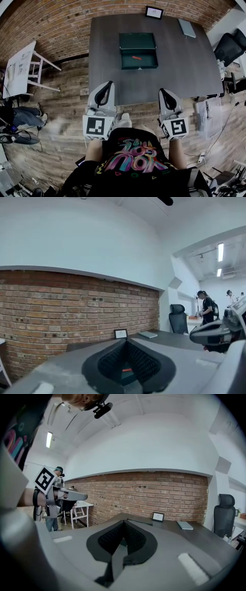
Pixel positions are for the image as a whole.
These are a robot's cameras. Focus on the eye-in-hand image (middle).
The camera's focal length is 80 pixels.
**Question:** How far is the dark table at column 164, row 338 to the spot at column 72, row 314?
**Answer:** roughly 97.4 centimetres

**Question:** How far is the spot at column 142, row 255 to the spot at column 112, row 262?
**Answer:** roughly 52.9 centimetres

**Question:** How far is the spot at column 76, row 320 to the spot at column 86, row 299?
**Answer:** roughly 21.2 centimetres

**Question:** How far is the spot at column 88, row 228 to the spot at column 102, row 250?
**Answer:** roughly 33.3 centimetres

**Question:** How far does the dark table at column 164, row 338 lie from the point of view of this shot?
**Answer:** Roughly 72.9 centimetres from the viewpoint.

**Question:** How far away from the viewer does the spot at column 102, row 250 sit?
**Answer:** Estimated at 71.9 centimetres.

